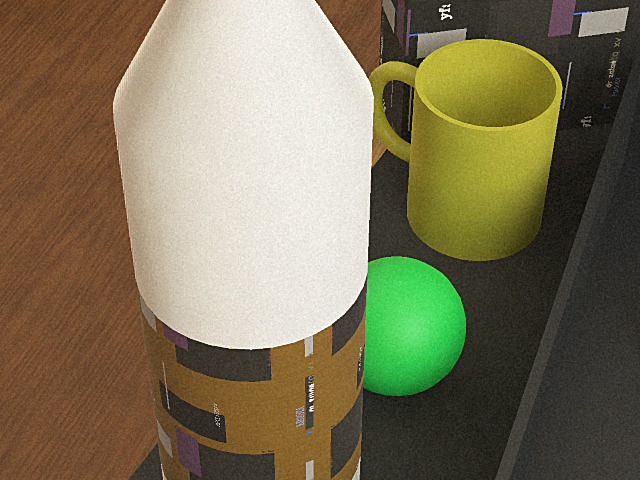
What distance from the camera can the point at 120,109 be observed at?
450mm

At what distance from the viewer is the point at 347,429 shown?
55.1 cm

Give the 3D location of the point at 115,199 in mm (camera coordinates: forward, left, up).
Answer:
(1965, 295, 58)

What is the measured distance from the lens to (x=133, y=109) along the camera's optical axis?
441mm

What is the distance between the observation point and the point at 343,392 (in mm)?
529

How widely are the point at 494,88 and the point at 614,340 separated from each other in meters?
0.152

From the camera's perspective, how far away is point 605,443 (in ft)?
2.107

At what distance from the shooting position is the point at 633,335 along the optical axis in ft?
2.263

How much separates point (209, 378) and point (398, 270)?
159mm

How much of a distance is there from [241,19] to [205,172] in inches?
1.96

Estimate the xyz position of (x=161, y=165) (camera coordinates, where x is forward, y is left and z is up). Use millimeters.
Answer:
(434, 50, 24)

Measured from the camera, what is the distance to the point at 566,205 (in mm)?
762

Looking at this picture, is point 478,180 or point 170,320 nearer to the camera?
point 170,320

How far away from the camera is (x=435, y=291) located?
63.1 cm

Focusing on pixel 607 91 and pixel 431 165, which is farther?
pixel 607 91

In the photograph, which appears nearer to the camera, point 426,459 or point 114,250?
point 426,459

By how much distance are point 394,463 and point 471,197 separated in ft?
0.482
